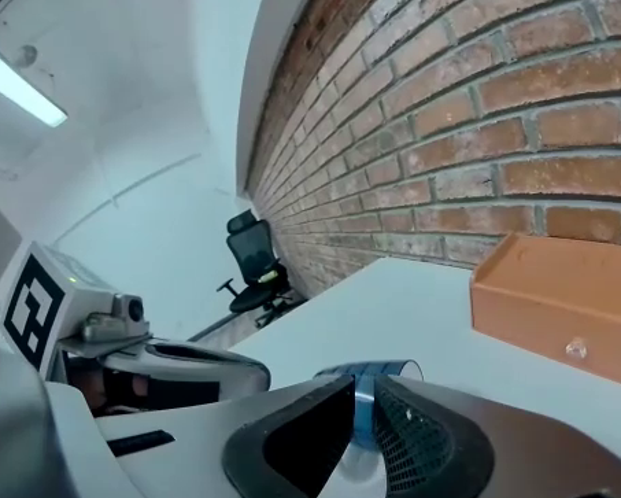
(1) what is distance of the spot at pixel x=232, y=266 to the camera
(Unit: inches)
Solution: 102.0in
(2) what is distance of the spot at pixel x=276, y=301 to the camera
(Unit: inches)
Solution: 86.7in
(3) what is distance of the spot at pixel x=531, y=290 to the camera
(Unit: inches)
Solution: 4.8in
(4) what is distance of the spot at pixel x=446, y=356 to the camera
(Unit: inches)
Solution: 7.1in
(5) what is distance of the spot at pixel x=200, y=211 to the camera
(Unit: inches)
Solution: 97.5in
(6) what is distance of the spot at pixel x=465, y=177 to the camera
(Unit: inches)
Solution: 10.2in
